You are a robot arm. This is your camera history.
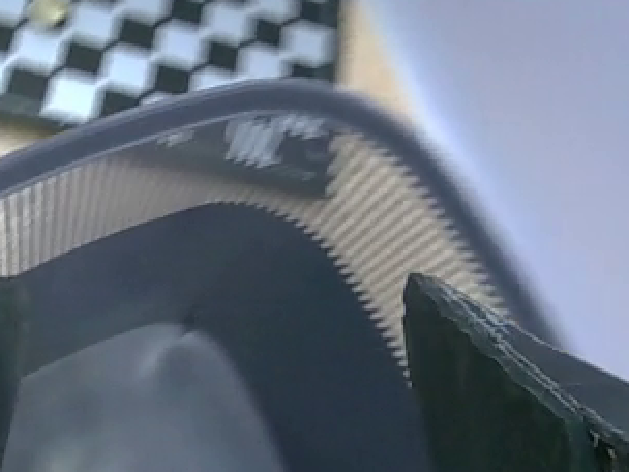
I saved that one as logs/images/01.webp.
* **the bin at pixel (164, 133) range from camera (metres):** 0.32
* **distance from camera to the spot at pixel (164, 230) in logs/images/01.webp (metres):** 0.42
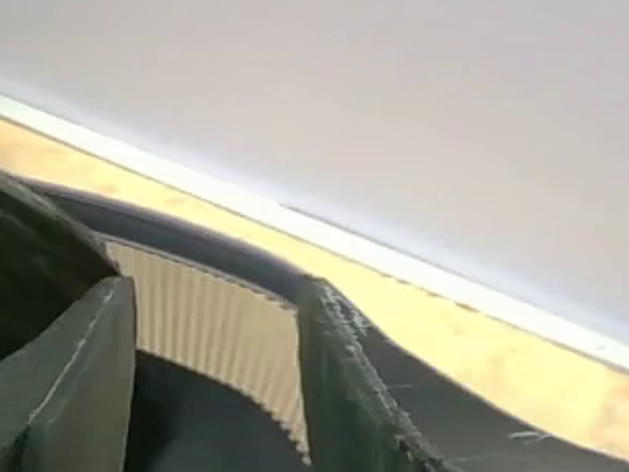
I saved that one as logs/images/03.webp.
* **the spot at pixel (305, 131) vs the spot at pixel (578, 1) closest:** spot at pixel (578, 1)
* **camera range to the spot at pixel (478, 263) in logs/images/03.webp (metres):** 0.66
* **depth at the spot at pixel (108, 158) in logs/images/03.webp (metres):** 0.68
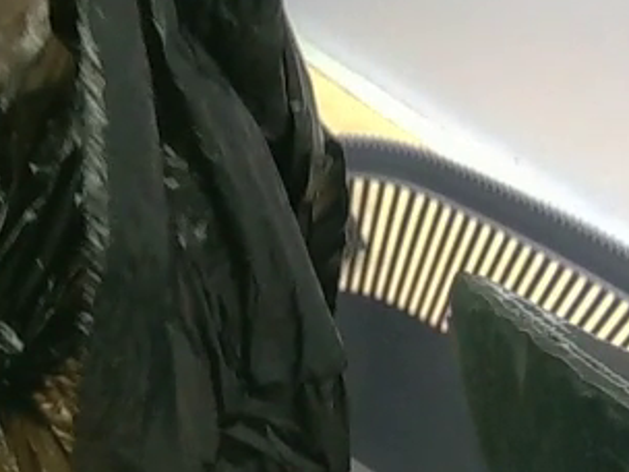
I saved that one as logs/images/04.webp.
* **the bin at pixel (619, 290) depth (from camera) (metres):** 0.30
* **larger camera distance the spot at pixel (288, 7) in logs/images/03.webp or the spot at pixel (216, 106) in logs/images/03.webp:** spot at pixel (216, 106) in logs/images/03.webp
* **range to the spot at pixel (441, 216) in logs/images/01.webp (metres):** 0.36
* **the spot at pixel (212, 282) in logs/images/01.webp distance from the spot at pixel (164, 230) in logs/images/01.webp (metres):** 0.10
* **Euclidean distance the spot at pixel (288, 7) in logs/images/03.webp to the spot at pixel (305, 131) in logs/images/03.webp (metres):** 0.11
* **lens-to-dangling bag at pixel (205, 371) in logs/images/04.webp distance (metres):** 0.20
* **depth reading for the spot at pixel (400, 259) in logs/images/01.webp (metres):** 0.39
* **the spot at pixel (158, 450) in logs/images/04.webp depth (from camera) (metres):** 0.19
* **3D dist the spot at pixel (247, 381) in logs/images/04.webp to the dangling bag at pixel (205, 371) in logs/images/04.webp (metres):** 0.02
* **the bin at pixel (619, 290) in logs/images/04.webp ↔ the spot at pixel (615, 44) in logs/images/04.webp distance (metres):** 0.31
